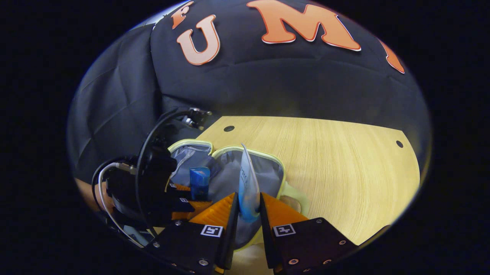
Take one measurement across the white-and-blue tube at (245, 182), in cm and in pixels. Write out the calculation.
Actual size ≈ 2.0 cm
Opposite edges: (238, 182), (258, 183)
Size in pixels = √((258 − 238)² + (183 − 182)²) = 20 px
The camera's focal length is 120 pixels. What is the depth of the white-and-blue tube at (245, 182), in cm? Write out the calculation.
Depth = focal length × actual size ÷ size in pixels = 120 × 2.0 ÷ 20 = 12.0 cm
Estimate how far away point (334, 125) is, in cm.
46.3
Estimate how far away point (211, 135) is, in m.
0.61
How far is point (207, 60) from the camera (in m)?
0.43
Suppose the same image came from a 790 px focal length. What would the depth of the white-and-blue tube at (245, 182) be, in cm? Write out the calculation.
Depth = focal length × actual size ÷ size in pixels = 790 × 2.0 ÷ 20 = 79.0 cm
